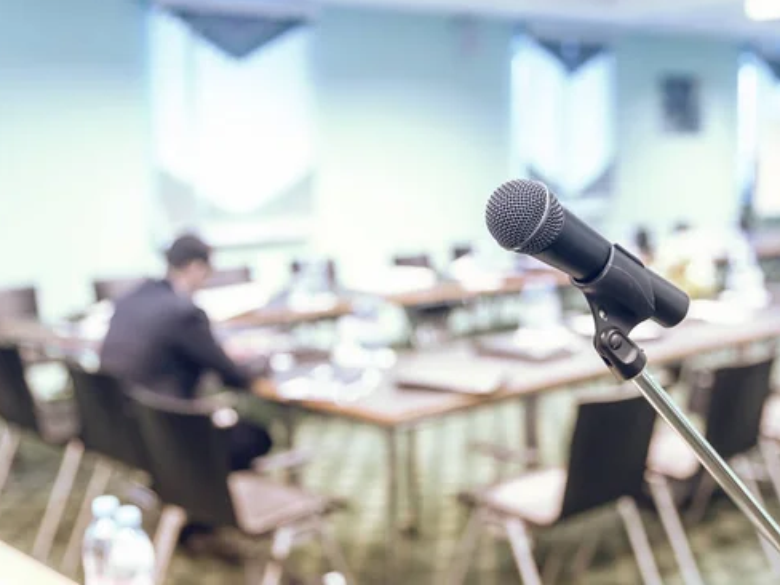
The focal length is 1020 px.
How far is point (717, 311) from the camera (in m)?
5.082
